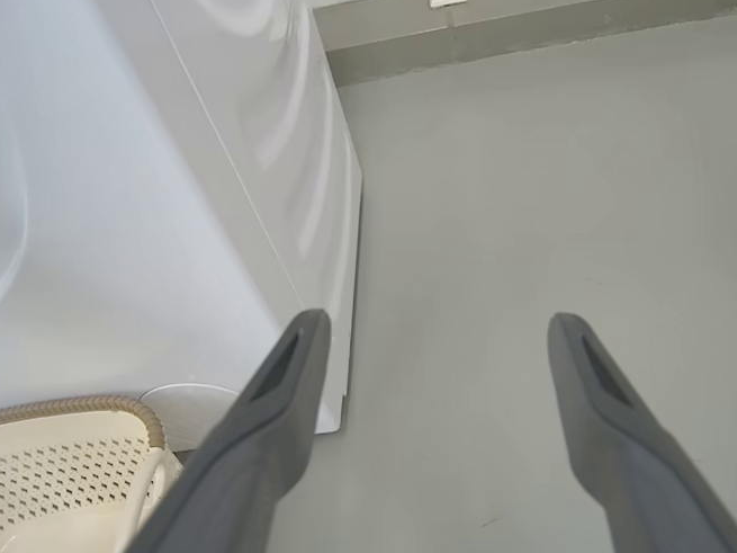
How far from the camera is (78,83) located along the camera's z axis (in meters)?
0.27

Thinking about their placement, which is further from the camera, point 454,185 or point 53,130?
point 454,185

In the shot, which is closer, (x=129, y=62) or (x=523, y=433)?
(x=129, y=62)

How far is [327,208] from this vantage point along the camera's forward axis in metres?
0.56

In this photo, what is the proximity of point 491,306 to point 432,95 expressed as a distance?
473mm

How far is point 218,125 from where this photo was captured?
341 millimetres

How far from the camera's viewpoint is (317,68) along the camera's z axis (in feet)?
1.92

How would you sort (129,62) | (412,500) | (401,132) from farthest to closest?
(401,132) → (412,500) → (129,62)

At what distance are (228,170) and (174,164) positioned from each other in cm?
5.1

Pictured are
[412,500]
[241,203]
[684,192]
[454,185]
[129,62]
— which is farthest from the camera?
[454,185]

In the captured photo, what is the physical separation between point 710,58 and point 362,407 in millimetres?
733

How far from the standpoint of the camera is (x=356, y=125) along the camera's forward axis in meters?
0.89

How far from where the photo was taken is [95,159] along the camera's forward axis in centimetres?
29.9

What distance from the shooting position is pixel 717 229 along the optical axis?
1.786 ft

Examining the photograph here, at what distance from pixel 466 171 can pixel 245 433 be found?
69.4 centimetres

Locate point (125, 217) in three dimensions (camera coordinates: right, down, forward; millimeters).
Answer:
(-138, -34, 328)

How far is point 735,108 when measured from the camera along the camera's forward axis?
67.0 cm

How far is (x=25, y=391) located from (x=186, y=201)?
10.03 inches

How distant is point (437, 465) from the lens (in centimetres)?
46.3

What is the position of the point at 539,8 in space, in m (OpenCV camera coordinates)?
(0.290, -0.455, 0.882)

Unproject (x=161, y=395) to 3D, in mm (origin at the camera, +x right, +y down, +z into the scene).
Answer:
(-161, 93, 458)

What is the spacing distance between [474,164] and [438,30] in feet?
1.02

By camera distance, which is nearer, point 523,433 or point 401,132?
point 523,433
